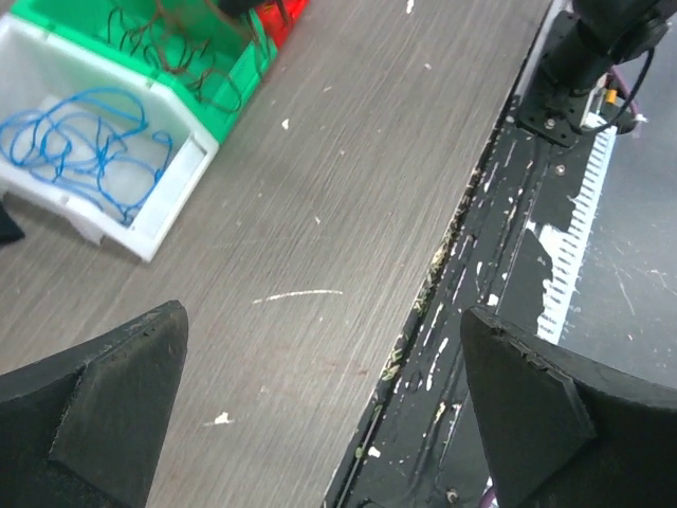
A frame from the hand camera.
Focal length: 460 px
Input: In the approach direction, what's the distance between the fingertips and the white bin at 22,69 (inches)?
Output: Close to 10.7 in.
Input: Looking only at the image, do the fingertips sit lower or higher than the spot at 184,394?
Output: The fingertips are higher in the image.
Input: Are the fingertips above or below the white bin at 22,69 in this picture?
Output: The fingertips appear below the white bin at 22,69 in the picture.
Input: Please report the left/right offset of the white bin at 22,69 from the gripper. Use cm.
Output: 24.9 cm left, more or less.
